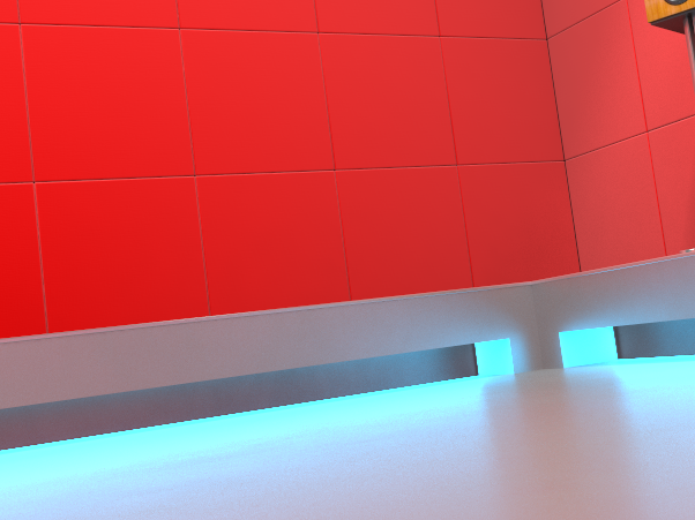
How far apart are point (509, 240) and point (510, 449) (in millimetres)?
2718

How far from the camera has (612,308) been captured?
102 inches

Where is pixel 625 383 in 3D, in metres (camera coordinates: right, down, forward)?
(0.54, 0.24, 1.96)

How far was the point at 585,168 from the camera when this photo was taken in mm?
3893

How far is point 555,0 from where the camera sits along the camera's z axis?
13.1 ft

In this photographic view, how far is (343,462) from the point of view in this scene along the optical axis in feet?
4.22

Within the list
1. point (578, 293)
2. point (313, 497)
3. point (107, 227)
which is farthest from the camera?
point (107, 227)

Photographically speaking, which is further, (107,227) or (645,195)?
(645,195)

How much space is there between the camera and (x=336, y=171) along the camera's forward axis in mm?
3603

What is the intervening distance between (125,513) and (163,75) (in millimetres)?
2478

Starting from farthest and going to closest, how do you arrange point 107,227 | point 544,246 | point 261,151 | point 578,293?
point 544,246 > point 261,151 > point 107,227 > point 578,293

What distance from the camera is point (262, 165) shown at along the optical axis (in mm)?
3494

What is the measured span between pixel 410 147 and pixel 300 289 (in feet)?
2.26

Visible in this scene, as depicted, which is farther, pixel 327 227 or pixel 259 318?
pixel 327 227

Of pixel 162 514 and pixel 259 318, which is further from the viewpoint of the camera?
pixel 259 318

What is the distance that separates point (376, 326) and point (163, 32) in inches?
53.1

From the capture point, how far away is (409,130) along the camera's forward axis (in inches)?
147

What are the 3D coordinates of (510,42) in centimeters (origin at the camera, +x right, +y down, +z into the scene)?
(64, -86, 398)

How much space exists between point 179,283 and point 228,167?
0.42 m

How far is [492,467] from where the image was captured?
1063 millimetres

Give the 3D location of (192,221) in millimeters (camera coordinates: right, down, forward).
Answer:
(-503, -125, 3372)

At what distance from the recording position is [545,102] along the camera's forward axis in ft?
13.2

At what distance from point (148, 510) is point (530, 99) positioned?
3157 mm
